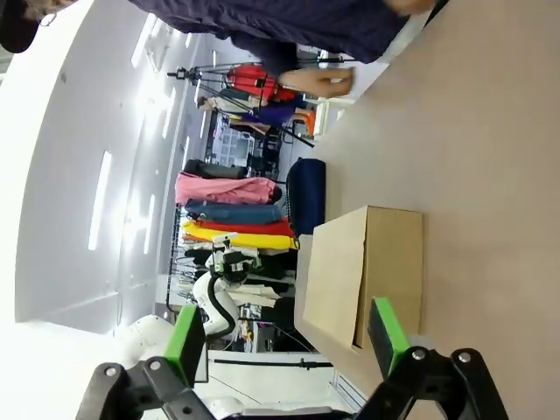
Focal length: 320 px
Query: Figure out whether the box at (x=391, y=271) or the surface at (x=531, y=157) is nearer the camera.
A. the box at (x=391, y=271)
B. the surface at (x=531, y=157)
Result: B.
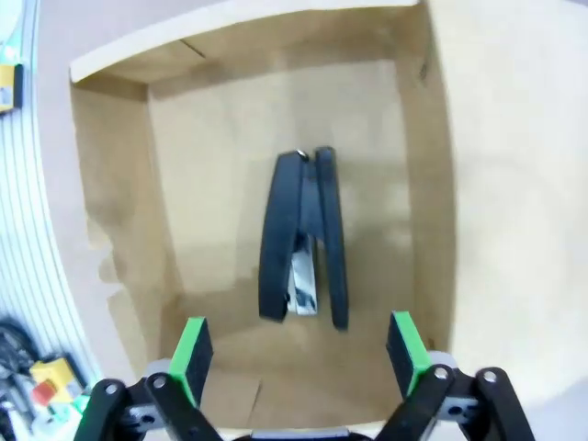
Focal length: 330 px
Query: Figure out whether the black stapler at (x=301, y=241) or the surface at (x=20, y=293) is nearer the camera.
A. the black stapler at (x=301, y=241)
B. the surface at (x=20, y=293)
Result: A.
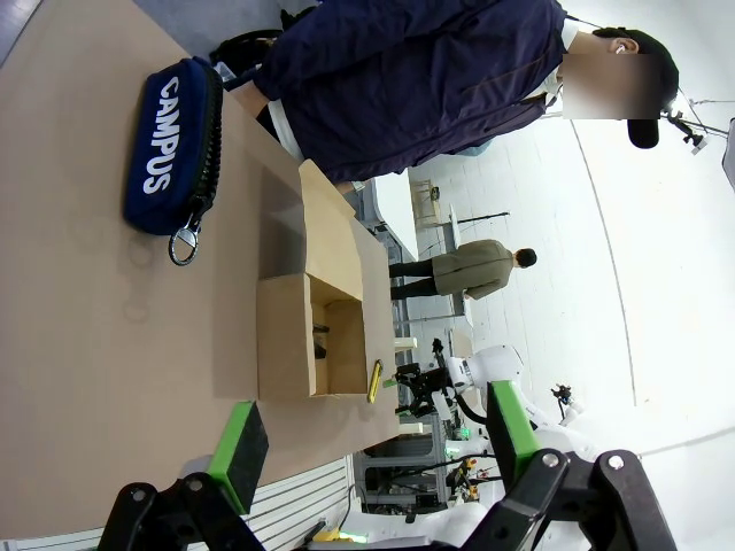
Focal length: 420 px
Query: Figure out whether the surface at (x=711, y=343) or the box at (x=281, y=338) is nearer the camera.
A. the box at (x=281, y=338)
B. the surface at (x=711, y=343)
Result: A.
